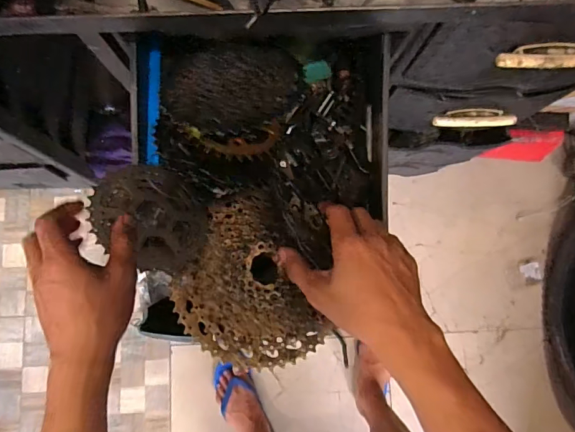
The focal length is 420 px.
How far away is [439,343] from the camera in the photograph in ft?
1.17

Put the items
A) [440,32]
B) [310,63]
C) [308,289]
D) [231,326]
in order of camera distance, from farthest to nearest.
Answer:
1. [310,63]
2. [440,32]
3. [231,326]
4. [308,289]

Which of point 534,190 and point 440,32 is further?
point 534,190

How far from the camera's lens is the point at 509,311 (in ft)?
4.00

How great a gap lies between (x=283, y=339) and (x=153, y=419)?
0.91m

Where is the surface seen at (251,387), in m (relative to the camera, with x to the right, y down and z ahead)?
(-0.096, 0.452, 1.156)

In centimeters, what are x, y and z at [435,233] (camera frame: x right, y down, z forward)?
(43.4, 4.7, 124.0)

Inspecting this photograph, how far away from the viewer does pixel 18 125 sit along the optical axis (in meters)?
0.80

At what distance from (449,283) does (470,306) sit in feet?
0.29

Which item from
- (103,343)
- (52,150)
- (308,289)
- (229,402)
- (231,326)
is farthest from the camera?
(229,402)

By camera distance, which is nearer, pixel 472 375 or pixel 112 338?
pixel 112 338

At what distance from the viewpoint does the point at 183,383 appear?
1.17 m

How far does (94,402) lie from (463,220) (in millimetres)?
1134

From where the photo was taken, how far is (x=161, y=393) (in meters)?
1.18

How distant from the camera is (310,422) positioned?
119.6cm

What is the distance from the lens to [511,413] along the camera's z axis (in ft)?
4.11

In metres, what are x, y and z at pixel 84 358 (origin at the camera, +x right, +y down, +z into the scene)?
(-0.157, 0.109, 0.332)

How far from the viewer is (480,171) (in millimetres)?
1241

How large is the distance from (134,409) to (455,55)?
1152 millimetres

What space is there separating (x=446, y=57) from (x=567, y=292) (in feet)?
3.22

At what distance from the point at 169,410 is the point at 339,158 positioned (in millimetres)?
951

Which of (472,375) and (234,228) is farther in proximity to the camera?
(472,375)

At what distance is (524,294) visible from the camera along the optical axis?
4.049 ft
